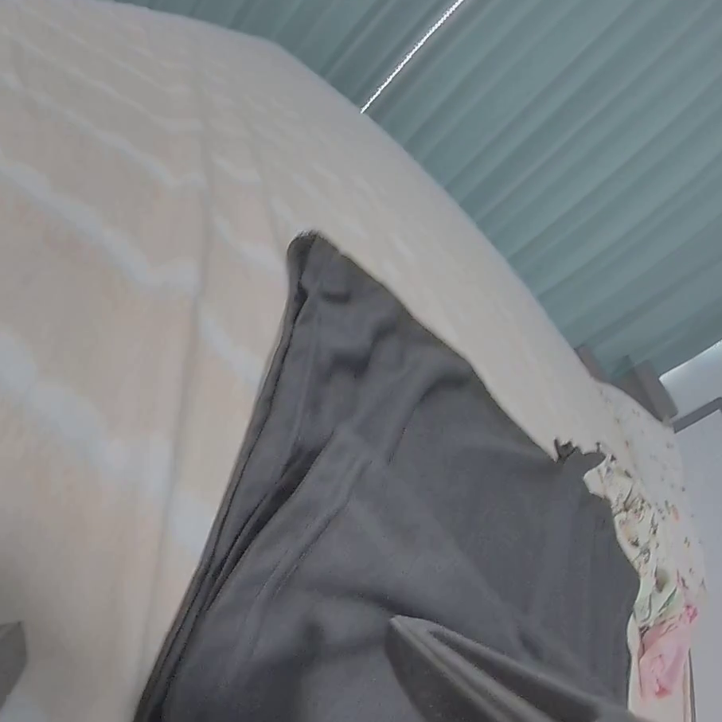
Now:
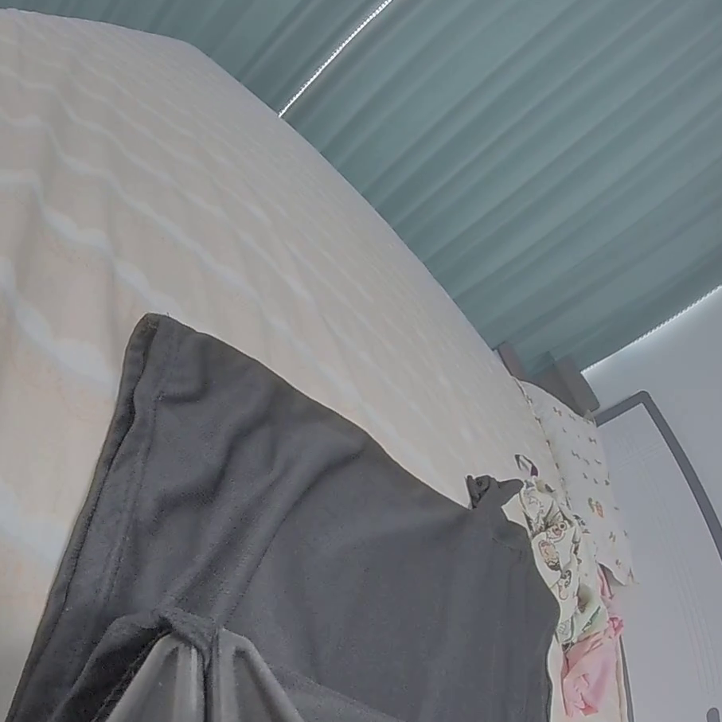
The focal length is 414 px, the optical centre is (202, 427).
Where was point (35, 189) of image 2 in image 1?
[199, 136]
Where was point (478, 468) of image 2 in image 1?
[564, 435]
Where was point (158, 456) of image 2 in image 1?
[323, 330]
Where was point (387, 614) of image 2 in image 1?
[499, 514]
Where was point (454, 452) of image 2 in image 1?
[543, 417]
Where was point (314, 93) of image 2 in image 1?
[395, 90]
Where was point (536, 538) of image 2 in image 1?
[617, 516]
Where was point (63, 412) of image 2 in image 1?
[252, 285]
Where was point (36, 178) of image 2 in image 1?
[197, 129]
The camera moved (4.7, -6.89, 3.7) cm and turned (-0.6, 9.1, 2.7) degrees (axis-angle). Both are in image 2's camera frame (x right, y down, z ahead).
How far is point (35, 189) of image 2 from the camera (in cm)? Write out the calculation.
Same point in image 1: (199, 136)
Lens distortion: too large to triangulate
Depth ~ 21.9 cm
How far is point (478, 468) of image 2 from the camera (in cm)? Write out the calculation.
Same point in image 1: (564, 435)
Lens distortion: too large to triangulate
Depth ~ 49.9 cm
